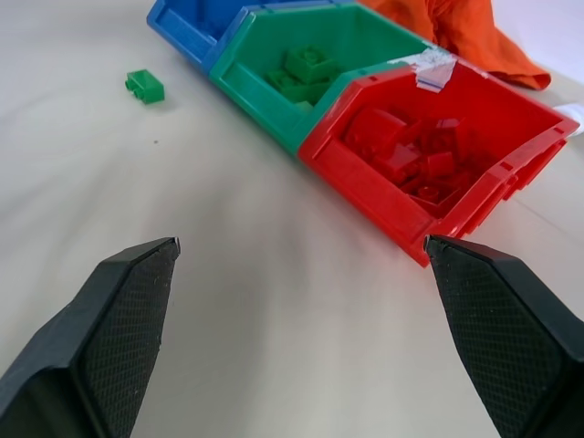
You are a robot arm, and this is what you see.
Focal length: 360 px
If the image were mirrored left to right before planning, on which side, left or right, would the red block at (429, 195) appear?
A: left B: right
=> A
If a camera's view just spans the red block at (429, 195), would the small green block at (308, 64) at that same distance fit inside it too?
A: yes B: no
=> A
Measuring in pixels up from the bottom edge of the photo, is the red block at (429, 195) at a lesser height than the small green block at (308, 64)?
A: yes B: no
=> A
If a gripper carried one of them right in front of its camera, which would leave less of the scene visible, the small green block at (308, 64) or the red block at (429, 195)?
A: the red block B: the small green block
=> A
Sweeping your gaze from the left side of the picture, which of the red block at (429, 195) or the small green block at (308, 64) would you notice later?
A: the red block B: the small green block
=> A
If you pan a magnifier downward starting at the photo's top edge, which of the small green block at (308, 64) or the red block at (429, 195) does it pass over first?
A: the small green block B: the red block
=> A
